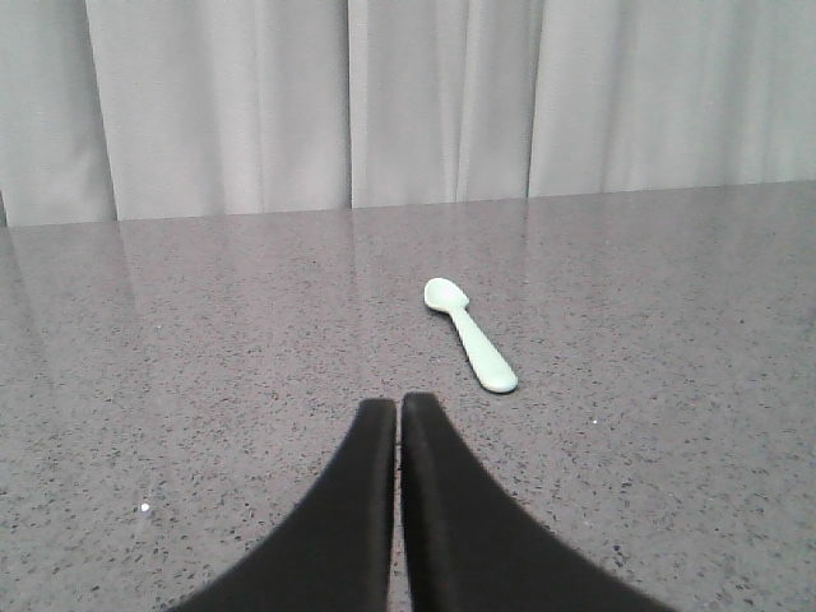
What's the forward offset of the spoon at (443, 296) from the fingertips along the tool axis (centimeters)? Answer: about 33.5 cm
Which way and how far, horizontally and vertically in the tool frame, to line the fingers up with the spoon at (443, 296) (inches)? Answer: 1.7 in to the right, 4.4 in down
